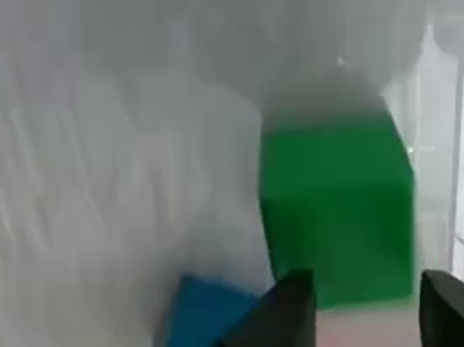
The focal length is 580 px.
Counting pixel columns from the left edge, does the green block at <335, 172> sit in a higher-numbered column than the blue block at <213, 305>?
Yes
Wiping the photo from its left edge toward its right edge, which gets reached sooner, the blue block at <213, 305> or the green block at <335, 172>?
The blue block
